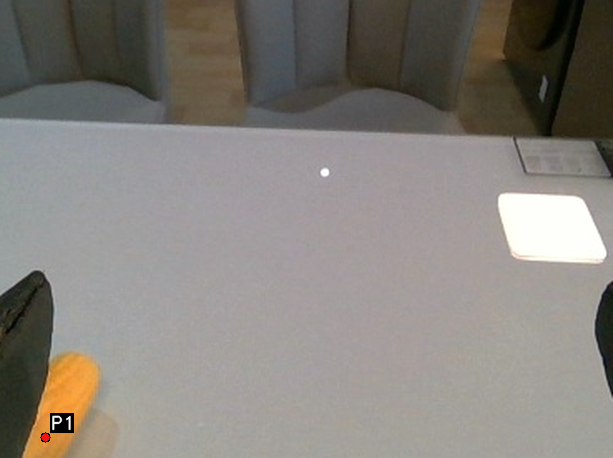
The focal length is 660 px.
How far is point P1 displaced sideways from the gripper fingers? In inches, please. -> 6 inches left
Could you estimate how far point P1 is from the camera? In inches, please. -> 16 inches
